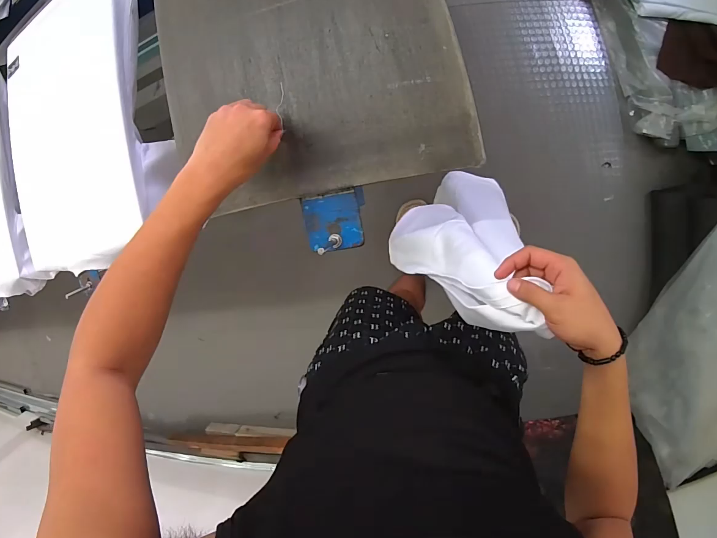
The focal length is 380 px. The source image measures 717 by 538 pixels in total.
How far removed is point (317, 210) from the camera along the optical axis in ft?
1.565

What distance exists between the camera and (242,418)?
1613mm

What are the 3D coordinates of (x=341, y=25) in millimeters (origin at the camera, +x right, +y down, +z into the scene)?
(-13, -301, 395)

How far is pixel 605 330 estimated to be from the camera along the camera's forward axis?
30.1 cm

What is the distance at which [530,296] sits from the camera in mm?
329

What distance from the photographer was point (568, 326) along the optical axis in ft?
1.010

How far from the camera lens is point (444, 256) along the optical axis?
0.563m

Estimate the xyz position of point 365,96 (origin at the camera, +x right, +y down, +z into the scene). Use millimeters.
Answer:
(11, -206, 418)

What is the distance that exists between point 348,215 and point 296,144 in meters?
0.111

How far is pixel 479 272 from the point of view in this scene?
465mm

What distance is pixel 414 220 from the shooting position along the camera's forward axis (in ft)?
2.201

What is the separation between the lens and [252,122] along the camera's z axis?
34.9 centimetres

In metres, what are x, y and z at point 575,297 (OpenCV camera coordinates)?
(0.204, 0.024, 0.311)
